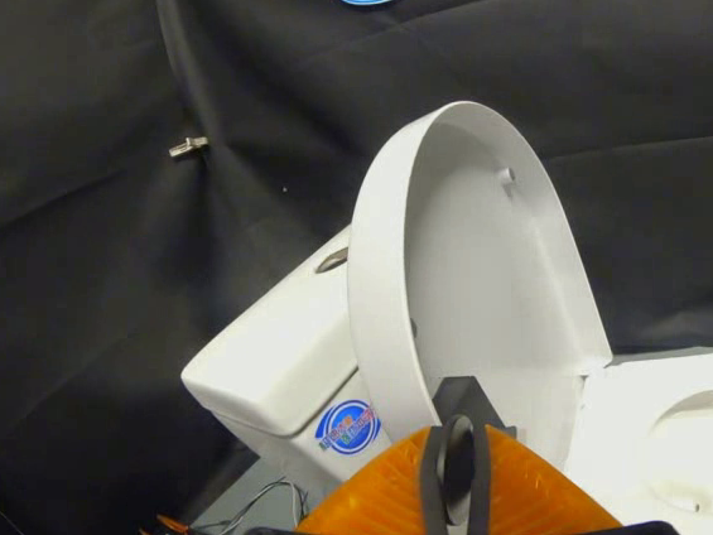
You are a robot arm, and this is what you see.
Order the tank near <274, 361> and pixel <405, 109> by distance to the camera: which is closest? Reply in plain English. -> The tank near <274, 361> sits closer.
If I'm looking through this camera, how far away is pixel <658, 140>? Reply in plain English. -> Around 60.4 centimeters.
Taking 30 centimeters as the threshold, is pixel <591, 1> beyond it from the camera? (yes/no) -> yes
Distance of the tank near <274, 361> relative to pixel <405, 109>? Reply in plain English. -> My estimate is 77.4 centimeters.
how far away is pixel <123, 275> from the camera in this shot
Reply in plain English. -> Somewhere near 103.1 centimeters.
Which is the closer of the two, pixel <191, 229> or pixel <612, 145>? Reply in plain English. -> Pixel <612, 145> is closest.
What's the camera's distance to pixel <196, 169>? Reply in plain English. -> Roughly 117.0 centimeters.
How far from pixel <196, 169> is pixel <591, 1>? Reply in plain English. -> Straight line: 113.1 centimeters.
